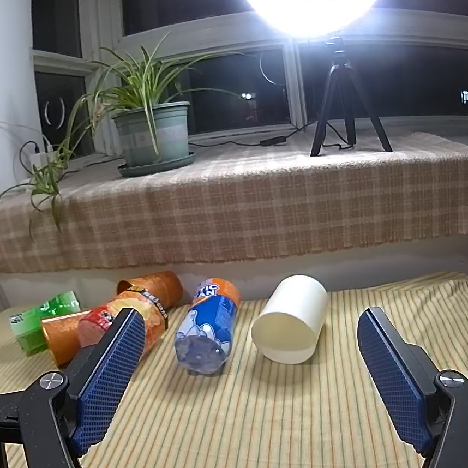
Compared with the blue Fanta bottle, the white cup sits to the right in the photo.
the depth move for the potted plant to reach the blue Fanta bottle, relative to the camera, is closer
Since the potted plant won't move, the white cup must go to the left in the image to meet it.
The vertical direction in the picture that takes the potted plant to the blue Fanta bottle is down.
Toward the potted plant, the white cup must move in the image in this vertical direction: up.
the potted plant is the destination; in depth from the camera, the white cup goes farther
